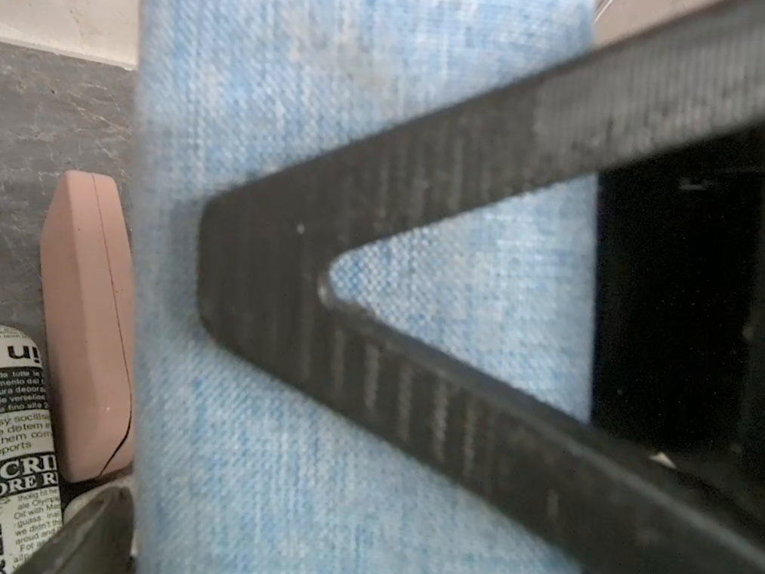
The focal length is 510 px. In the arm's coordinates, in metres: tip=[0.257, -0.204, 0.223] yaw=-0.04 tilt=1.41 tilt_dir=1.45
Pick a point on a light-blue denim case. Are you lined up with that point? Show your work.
Light-blue denim case: at (356, 38)
Going straight down, the gripper lands: below the picture
Offset right in the picture ≈ -0.034 m
Offset up in the picture ≈ 0.012 m
Picture right, in the arm's axes = (cos(yaw), sin(yaw)) = (cos(-0.04), sin(-0.04)) = (0.999, -0.040)
Picture up, in the arm's axes = (-sin(yaw), cos(yaw)) = (0.040, 0.999)
Move = offset right * picture right + offset up * picture up = -0.034 * (0.999, -0.040) + 0.012 * (0.040, 0.999) = (-0.033, 0.013) m
Target = tip + move = (0.257, -0.204) + (-0.033, 0.013) = (0.224, -0.191) m
Length of the move = sqrt((-0.033)^2 + 0.013^2) = 0.035 m
Lined up (within 0.02 m)? 0.035 >= 0.02, so no
